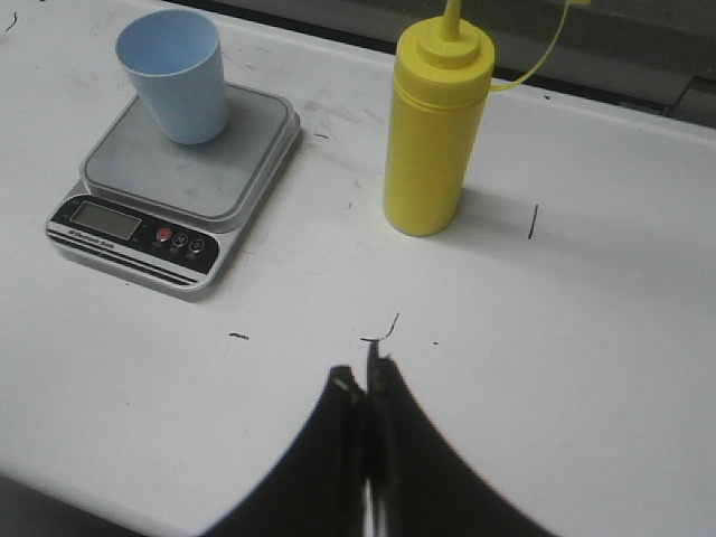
In this picture, how far from the camera is the spot at (685,135)?
52.6 cm
Quick one: the spot at (383,405) nearer the lens than the spot at (486,505)? Write 1 for yes and 0 for no.
0
How far away does the spot at (705,223) sit from the point where this was shot?
47.5 cm
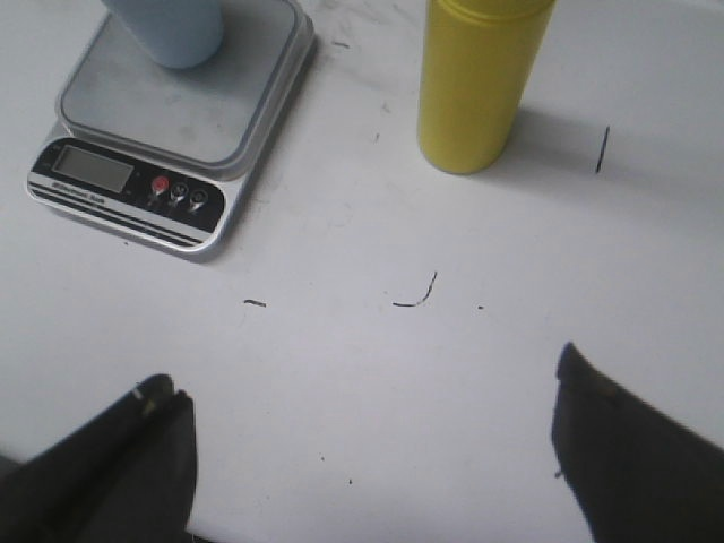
In this picture, how far from the camera is the spot at (528,385)?
33.9 cm
Quick one: the spot at (639,105) nearer the lens than the spot at (294,471)? Write 1 for yes and 0 for no.
0
How far away does the spot at (505,118) sit from the point where this was shot?
34.3 cm
